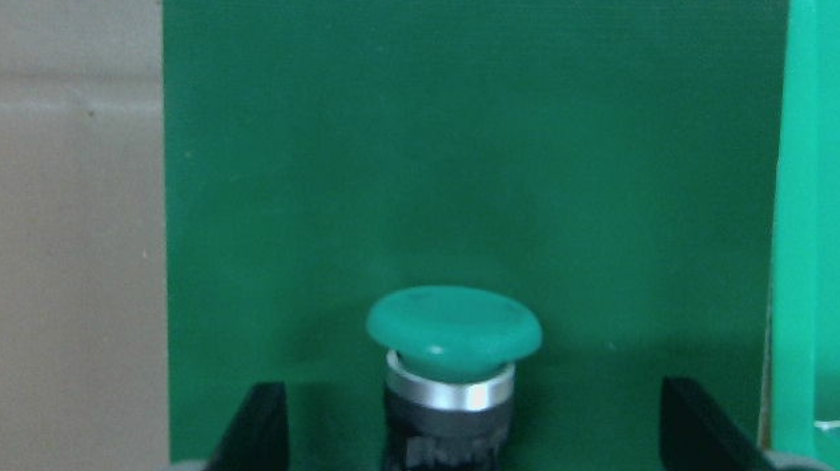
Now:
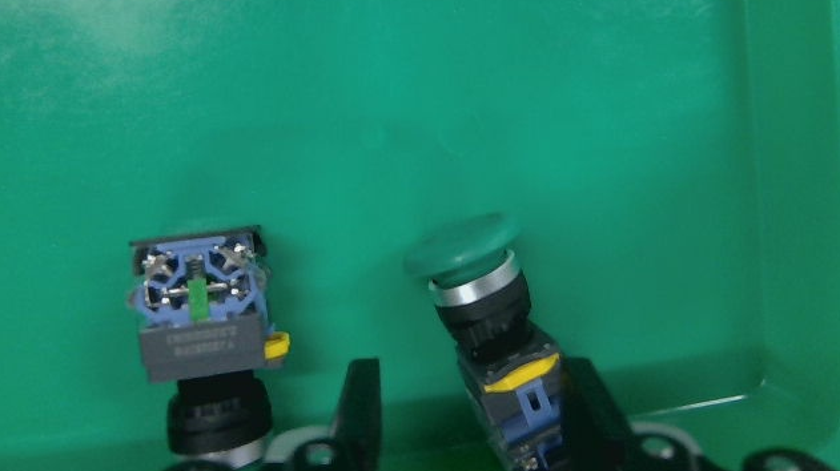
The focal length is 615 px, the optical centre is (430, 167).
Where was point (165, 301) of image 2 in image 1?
out of view
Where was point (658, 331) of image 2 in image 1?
out of view
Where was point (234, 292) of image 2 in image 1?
out of view
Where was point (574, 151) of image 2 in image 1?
out of view
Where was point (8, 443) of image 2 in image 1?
out of view
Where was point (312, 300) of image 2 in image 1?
out of view
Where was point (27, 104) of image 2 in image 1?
out of view
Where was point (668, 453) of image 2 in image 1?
on the gripper
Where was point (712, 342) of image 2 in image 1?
out of view
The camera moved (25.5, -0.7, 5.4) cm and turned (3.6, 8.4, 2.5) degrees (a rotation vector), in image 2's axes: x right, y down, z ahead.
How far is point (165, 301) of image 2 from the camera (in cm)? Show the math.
Same point in image 1: out of view, so can't triangulate
Depth by eye ≈ 16.8 cm
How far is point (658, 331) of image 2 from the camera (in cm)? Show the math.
Same point in image 1: out of view, so can't triangulate
Depth by eye ≈ 22.3 cm
